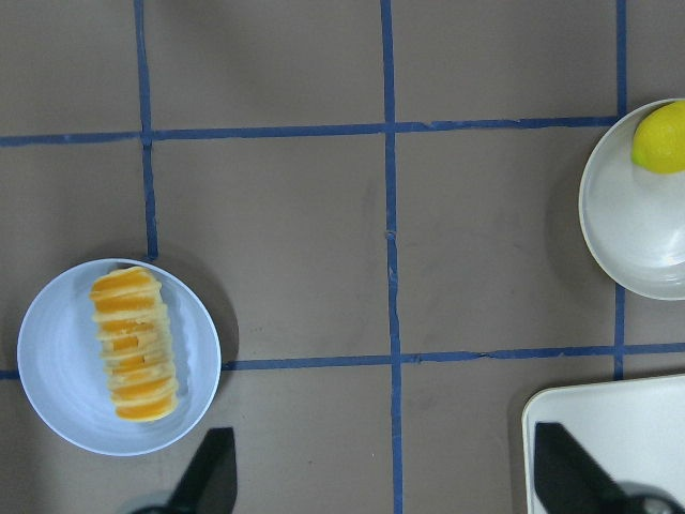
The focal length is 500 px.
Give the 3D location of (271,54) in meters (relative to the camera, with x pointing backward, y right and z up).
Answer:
(-0.491, -0.072, 0.200)

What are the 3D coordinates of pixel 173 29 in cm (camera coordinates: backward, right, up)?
(-48.6, -16.7, 22.3)

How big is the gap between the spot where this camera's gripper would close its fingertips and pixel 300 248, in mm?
360

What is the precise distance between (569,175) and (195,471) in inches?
19.28

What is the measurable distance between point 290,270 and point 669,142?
1.241 feet

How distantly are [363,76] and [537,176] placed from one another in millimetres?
203

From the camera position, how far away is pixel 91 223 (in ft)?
1.65

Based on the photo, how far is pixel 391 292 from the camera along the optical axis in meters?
0.52

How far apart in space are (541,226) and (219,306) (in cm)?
34.1

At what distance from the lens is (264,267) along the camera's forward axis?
510 mm

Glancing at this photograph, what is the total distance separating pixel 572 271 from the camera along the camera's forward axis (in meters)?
0.52

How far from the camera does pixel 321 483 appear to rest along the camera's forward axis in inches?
20.96

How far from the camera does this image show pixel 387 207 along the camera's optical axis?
0.51m

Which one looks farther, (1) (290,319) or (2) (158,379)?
(1) (290,319)

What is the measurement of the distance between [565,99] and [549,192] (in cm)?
9.4

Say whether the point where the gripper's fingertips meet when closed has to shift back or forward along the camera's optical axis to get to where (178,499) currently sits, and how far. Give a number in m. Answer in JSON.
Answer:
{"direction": "back", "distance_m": 0.049}

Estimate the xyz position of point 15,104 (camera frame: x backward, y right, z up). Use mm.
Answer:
(-489, -325, 151)

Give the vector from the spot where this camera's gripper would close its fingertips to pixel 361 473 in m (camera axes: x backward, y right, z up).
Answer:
(-0.372, 0.006, -0.174)

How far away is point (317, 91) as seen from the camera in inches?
19.49

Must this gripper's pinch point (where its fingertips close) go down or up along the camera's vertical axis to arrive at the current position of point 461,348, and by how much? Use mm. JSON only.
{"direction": "down", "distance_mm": 38}

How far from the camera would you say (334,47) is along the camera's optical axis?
1.613 ft

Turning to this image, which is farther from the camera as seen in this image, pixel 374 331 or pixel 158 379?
pixel 374 331

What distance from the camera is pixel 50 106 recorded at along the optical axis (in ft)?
1.61

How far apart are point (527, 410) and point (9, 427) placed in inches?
21.49
